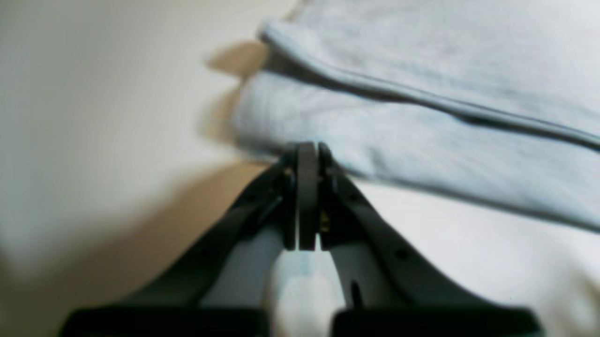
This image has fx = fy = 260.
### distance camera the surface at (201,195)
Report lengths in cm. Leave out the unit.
13.7

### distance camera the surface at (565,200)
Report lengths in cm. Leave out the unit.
13.2

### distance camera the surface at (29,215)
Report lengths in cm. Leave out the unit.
13.3

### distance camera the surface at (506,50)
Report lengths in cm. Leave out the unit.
17.7

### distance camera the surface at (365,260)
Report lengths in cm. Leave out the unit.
6.9

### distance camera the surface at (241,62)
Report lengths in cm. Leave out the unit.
17.1

